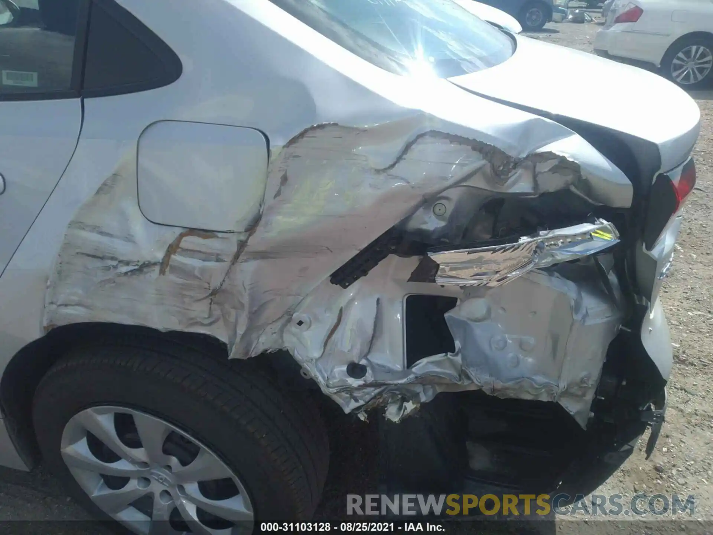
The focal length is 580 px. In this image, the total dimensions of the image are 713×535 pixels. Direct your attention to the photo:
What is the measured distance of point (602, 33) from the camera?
8172mm

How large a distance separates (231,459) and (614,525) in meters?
1.49

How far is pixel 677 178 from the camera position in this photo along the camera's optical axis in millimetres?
1540

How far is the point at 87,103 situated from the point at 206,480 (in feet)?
3.74

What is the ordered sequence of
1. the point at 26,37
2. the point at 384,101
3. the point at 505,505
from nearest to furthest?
the point at 384,101, the point at 26,37, the point at 505,505

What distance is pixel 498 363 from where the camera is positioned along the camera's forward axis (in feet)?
5.10

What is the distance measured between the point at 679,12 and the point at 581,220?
808cm

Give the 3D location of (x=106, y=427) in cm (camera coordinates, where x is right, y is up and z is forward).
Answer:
(-76, -49, 176)

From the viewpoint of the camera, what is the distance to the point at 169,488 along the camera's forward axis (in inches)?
71.1

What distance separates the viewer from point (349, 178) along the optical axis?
1.42m

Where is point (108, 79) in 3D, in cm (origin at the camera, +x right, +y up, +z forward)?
(-67, 51, 155)

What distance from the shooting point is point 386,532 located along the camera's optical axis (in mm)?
2096

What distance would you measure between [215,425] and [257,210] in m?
0.63

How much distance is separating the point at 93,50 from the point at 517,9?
15.6 meters

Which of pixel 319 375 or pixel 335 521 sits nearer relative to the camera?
pixel 319 375

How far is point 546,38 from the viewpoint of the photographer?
1359 cm

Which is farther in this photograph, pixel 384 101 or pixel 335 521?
pixel 335 521

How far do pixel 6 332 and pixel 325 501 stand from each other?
1279mm

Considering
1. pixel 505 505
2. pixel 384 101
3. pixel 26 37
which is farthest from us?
pixel 505 505

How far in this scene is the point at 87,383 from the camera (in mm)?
1696

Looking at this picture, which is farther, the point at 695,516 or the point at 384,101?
the point at 695,516

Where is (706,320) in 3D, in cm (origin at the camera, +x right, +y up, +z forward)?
(201, -31, 332)

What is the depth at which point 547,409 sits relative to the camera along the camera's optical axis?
187cm
